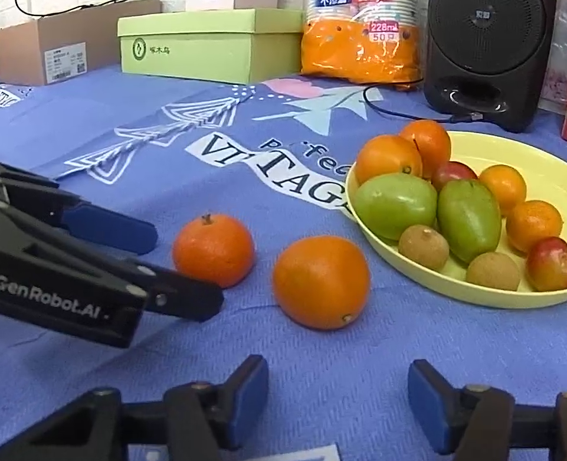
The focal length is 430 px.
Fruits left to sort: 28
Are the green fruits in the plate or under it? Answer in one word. In
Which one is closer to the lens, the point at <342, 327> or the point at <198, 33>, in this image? point at <342, 327>
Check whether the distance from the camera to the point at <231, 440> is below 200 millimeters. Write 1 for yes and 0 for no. 1
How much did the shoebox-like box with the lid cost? I can't tell what the box cost from the photo.
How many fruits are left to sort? There are 28 fruits left to sort.
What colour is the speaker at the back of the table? The speaker is black.
